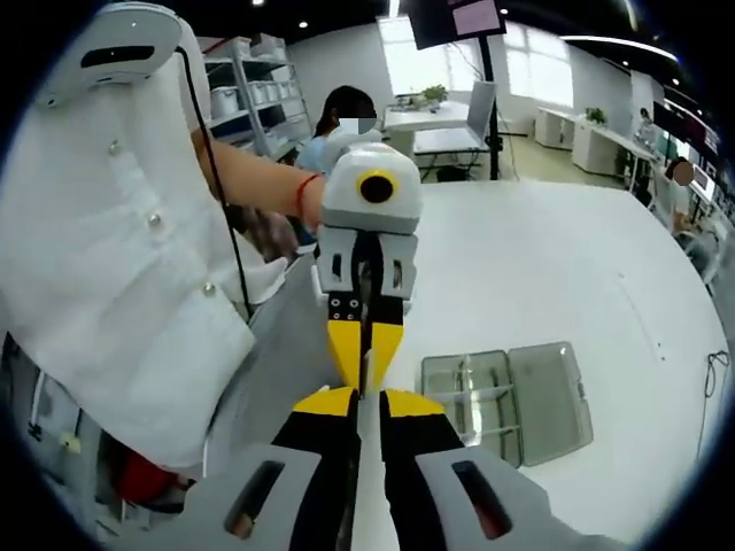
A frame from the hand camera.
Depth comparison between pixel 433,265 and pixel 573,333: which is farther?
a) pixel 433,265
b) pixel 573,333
a) pixel 433,265
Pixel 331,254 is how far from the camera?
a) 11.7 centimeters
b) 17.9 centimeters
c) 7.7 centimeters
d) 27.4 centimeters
b) 17.9 centimeters
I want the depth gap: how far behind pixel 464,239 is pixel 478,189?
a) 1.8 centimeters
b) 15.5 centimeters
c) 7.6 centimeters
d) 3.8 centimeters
b) 15.5 centimeters
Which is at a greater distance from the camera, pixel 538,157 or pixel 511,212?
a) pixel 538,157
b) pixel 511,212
a) pixel 538,157
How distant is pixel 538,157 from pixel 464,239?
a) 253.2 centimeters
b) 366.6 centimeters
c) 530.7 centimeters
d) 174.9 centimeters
b) 366.6 centimeters
